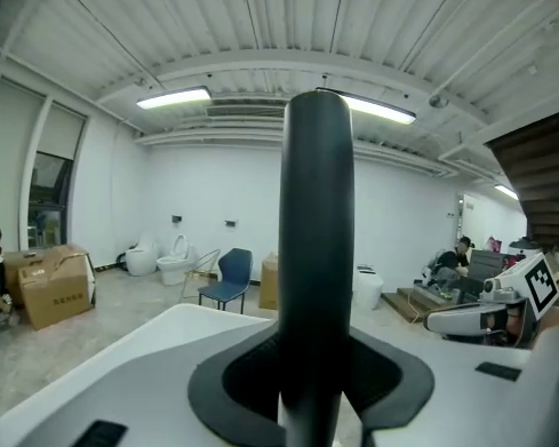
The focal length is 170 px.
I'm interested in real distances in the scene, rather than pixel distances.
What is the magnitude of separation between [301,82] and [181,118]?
2.137m

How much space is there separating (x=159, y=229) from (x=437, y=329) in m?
3.881

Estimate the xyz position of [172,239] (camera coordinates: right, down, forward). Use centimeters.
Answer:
(-203.4, 27.1, 305.4)

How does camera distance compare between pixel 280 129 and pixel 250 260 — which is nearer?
pixel 250 260

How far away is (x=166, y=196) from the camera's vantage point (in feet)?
10.096

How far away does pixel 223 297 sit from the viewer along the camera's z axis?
148.6 cm

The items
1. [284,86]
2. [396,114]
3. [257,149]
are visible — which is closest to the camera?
[396,114]

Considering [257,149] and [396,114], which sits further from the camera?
[257,149]

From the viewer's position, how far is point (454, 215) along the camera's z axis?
2.508m

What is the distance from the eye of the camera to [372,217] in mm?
2698

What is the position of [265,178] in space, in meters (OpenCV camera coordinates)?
(-0.240, -0.755, 2.903)

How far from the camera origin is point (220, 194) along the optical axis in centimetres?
297.5

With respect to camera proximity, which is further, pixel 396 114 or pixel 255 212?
pixel 255 212

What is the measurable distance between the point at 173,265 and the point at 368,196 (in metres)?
3.371

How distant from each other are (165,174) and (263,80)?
2492 mm

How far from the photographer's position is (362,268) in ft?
8.616

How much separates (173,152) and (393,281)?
486.3cm

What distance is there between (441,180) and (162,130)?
566.9 centimetres

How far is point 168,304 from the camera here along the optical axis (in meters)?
1.856

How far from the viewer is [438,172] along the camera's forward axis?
244.0cm

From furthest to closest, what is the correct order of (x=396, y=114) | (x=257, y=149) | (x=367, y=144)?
(x=257, y=149), (x=367, y=144), (x=396, y=114)

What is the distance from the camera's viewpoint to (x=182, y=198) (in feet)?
9.985

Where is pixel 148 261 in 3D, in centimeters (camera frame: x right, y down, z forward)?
(-227.7, 59.8, 261.8)
